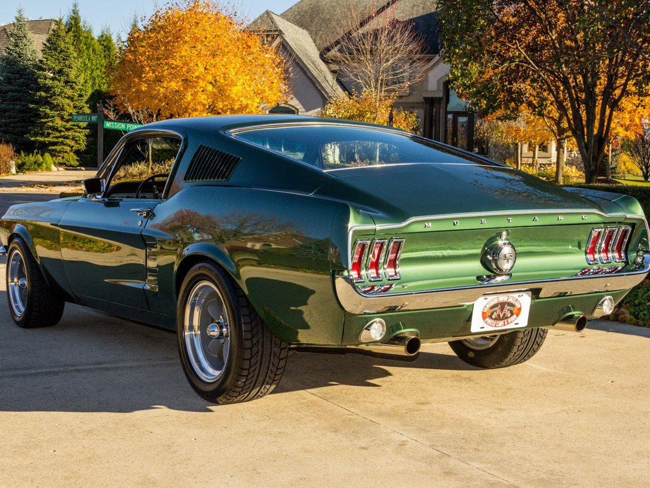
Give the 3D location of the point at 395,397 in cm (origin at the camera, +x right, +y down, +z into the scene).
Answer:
(40, 88, 496)

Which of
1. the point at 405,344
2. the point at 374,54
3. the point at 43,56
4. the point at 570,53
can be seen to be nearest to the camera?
the point at 405,344

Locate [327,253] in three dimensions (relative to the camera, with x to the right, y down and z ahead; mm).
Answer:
(10, 44, 3959)

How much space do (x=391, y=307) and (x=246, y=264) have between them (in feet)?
2.69

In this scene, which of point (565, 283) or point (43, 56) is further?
point (43, 56)

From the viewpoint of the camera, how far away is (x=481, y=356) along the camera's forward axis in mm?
5698

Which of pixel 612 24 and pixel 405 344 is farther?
pixel 612 24

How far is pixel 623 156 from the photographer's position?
42.6 meters

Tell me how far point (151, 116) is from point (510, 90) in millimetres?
25186

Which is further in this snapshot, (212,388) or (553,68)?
(553,68)

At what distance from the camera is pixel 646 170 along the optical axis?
41.0 metres

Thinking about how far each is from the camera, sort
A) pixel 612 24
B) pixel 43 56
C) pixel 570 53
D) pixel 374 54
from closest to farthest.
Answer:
pixel 612 24 → pixel 570 53 → pixel 374 54 → pixel 43 56

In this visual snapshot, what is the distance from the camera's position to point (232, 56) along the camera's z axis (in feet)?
92.1

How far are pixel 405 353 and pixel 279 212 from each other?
93 cm

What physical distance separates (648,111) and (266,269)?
25.3 m

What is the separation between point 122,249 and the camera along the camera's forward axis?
5.54 metres

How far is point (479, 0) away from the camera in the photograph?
679 inches

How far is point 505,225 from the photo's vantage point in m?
4.30

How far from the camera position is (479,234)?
4.26 m

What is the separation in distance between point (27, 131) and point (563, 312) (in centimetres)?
4336

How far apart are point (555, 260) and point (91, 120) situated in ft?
49.2

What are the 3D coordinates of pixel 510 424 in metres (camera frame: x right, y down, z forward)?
(0.95, 0.93, 4.45)

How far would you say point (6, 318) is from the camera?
729cm
